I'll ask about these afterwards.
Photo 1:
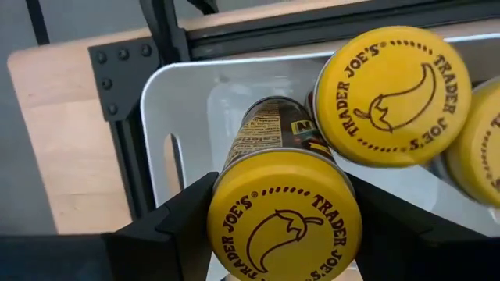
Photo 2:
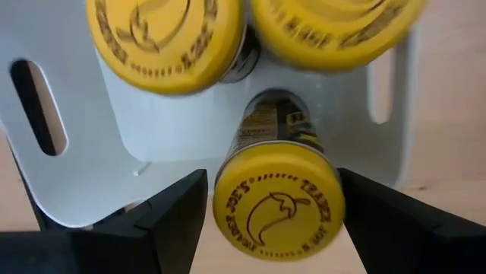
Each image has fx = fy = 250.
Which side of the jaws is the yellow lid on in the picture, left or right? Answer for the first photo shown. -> right
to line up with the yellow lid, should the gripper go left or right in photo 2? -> left
